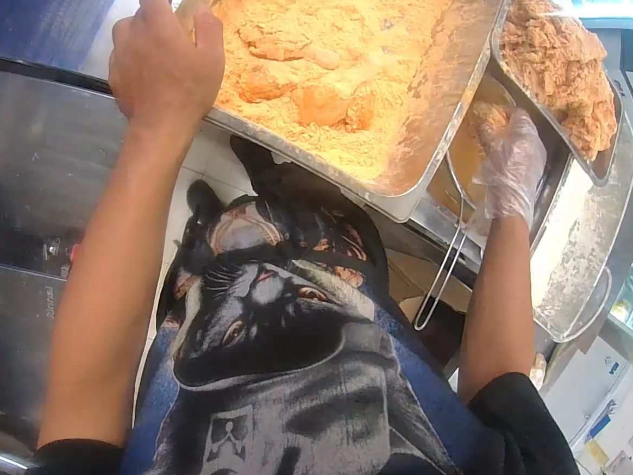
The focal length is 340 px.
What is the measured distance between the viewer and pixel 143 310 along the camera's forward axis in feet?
0.799

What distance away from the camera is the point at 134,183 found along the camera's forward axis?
0.226 meters

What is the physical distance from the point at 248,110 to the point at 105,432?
1.151 feet

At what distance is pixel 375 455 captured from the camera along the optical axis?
0.092m

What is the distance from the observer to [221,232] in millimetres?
363

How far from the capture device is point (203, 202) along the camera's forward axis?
1223 millimetres

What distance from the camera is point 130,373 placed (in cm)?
22.3

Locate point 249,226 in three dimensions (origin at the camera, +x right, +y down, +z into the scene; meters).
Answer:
(-0.073, -0.013, 0.361)

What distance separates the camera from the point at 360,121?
16.92 inches

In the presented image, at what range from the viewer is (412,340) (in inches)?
10.55

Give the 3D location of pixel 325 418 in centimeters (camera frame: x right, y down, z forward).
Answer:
(0.5, 6.8, 11.4)

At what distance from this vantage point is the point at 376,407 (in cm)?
12.1

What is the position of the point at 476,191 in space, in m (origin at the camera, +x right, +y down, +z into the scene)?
(0.218, -0.067, 0.413)

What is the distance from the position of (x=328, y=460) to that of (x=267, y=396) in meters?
0.053
